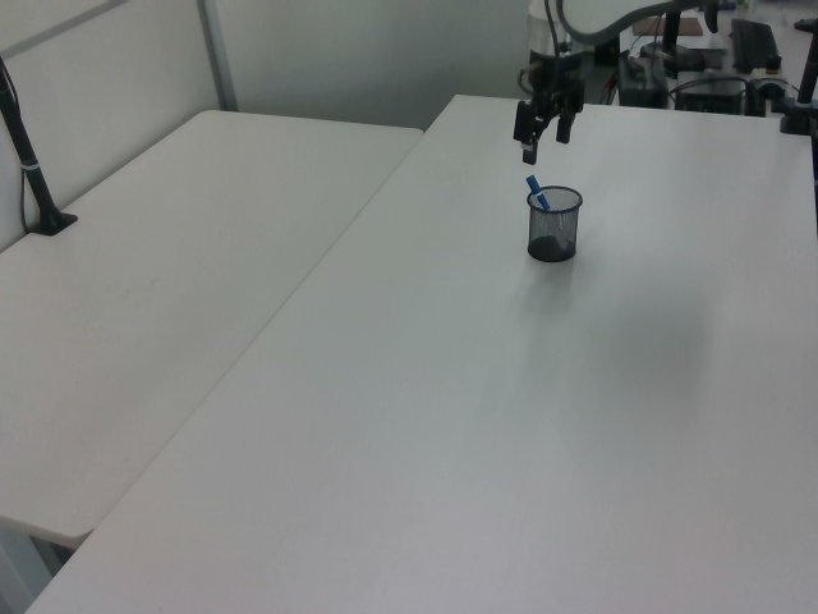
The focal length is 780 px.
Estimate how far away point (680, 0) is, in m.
0.905
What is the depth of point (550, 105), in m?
1.168
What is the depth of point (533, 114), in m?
1.142
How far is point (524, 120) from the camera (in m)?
1.151
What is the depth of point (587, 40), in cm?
98.4
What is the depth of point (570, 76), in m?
1.130
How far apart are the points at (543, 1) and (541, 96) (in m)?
0.135
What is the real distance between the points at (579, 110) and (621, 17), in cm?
30.2
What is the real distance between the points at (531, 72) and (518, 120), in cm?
7.2
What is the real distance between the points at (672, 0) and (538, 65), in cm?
25.2
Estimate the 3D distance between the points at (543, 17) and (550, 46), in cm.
4.1
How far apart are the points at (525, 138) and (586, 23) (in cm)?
22.9
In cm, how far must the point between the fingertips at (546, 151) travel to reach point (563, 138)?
4.4
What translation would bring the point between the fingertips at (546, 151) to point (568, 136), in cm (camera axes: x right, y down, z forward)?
3.7, -2.7, 1.1
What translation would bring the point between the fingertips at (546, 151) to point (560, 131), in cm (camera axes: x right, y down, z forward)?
2.6, -3.6, 1.6
